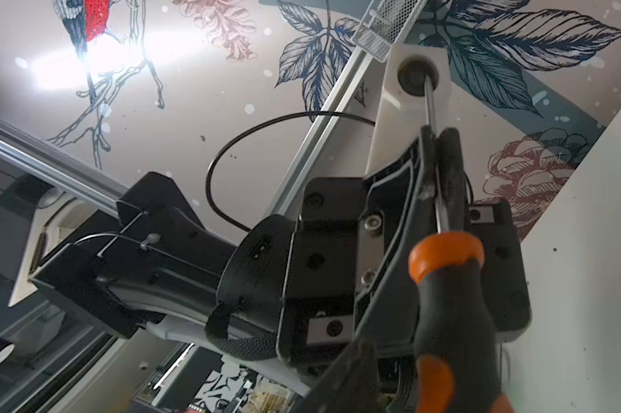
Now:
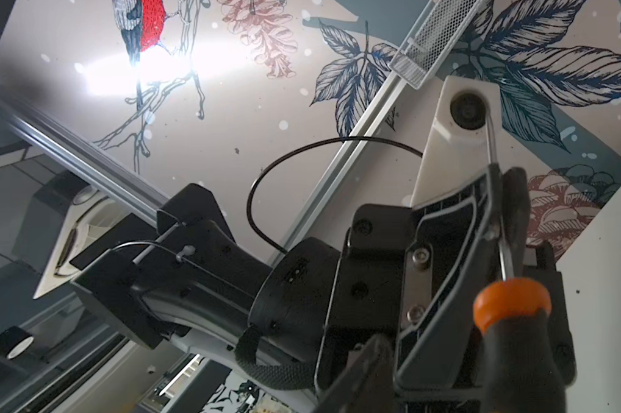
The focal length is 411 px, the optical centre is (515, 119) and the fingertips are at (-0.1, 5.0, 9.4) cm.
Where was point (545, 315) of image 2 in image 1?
[478, 264]
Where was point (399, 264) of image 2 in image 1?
[353, 232]
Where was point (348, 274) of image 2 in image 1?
[302, 246]
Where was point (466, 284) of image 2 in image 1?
[408, 243]
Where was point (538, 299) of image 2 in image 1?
[470, 249]
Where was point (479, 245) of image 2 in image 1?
[416, 205]
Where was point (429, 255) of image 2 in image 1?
[381, 221]
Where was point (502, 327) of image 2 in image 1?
[434, 277]
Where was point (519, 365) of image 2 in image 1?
[449, 310]
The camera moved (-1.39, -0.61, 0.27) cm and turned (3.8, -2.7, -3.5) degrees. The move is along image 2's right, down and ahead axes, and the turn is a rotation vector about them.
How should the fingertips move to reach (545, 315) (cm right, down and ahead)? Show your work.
In image 1: (478, 264)
Lens distortion: small
Corrected for the turn = (478, 264) rotated by (-3.8, 2.7, 3.5) degrees = (487, 293)
Disparity in x = 487 - 545 = -58 px
Pixels from centre = 487 - 515 = -28 px
Depth = (focal length · move right - pixels from centre · move ahead) / disparity = (411 · (-1.39) - (-28) · 0.27) / (-58) = (-571.29 - (-7.56)) / (-58) = -563.73 / (-58) = 9.7 cm
Right of the camera ≈ 0.7 cm
Down from the camera ≈ 4.4 cm
From the fingertips = (right, down, depth) - fingertips = (0.7, 4.4, 9.7) - (-0.1, 5.0, 9.4) = (0.8, -0.6, 0.3) cm
Between the fingers? maybe
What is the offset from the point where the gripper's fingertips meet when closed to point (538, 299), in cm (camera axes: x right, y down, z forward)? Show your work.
In image 1: (470, 249)
Lens distortion: small
Corrected for the turn = (470, 249) rotated by (-3.8, 2.7, 3.5) degrees = (480, 277)
Disparity in x = 480 - 538 = -58 px
Pixels from centre = 480 - 515 = -35 px
Depth = (focal length · move right - pixels from centre · move ahead) / disparity = (411 · (-1.39) - (-35) · 0.27) / (-58) = (-571.29 - (-9.45)) / (-58) = -561.84 / (-58) = 9.7 cm
Right of the camera ≈ 0.5 cm
Down from the camera ≈ 4.0 cm
From the fingertips = (right, down, depth) - fingertips = (0.5, 4.0, 9.7) - (-0.1, 5.0, 9.4) = (0.6, -1.0, 0.3) cm
Between the fingers? maybe
